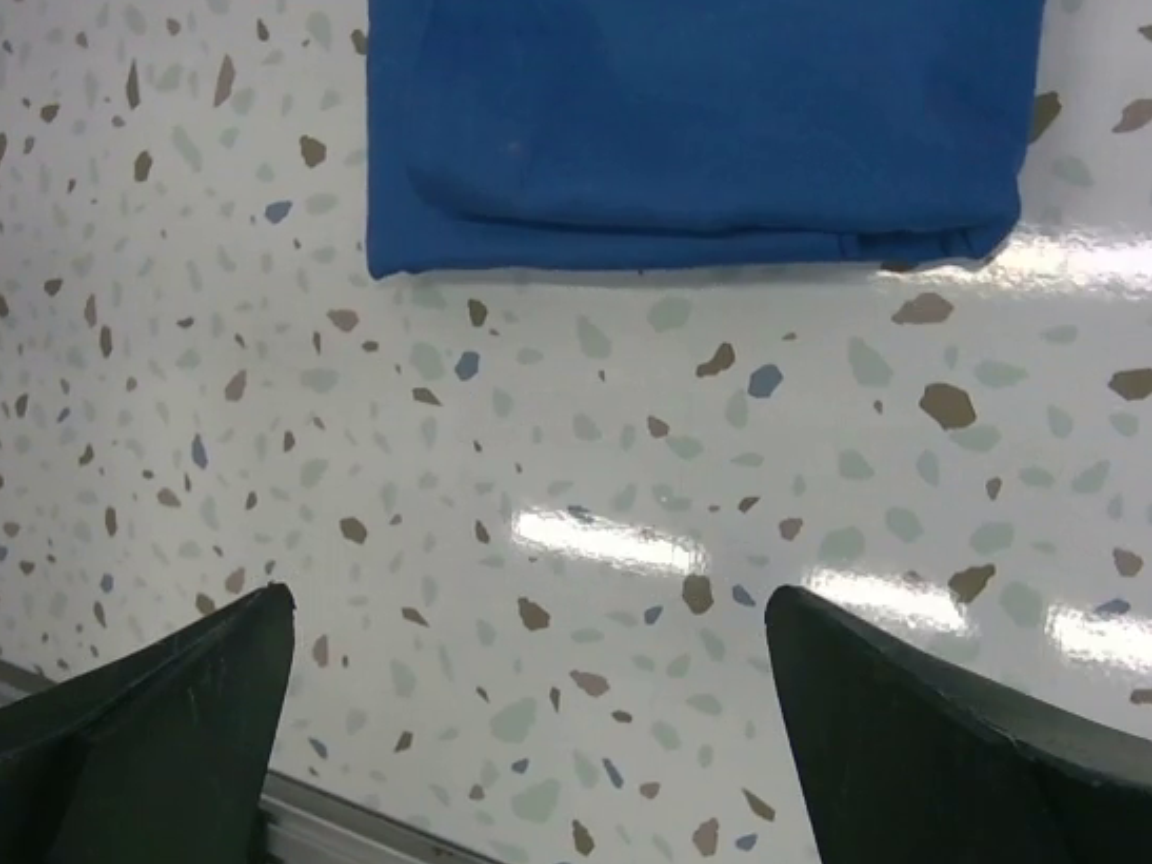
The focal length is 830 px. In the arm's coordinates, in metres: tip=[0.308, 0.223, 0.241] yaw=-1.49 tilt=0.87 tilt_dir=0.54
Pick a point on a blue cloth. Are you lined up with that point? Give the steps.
Blue cloth: pixel (559, 125)
Going straight down, the gripper lands at: (784, 489)
Offset right in the picture: about -0.076 m
Offset up in the picture: about 0.141 m
Picture right, in the arm's axes = (cos(yaw), sin(yaw)) = (cos(-1.49), sin(-1.49)) = (0.081, -0.997)
Picture up, in the arm's axes = (-sin(yaw), cos(yaw)) = (0.997, 0.081)
Move = offset right * picture right + offset up * picture up = -0.076 * (0.081, -0.997) + 0.141 * (0.997, 0.081) = (0.134, 0.087) m
Goal = tip + move = (0.308, 0.223) + (0.134, 0.087) = (0.442, 0.310) m
Distance to move = sqrt(0.134^2 + 0.087^2) = 0.160 m
Lined up (within 0.02 m)? 0.160 >= 0.02, so no
